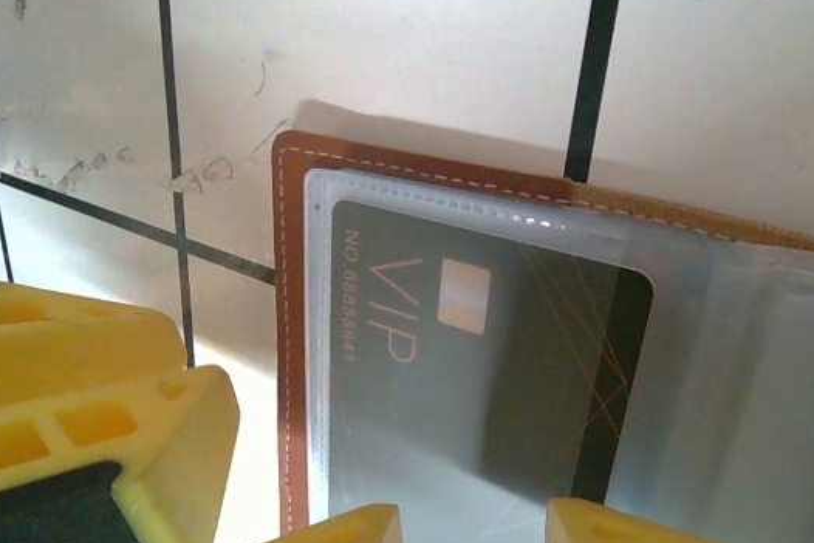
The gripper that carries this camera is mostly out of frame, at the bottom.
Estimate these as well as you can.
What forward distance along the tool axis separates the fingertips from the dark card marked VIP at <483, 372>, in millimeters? 14 mm.
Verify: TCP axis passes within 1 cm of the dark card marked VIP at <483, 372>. No.
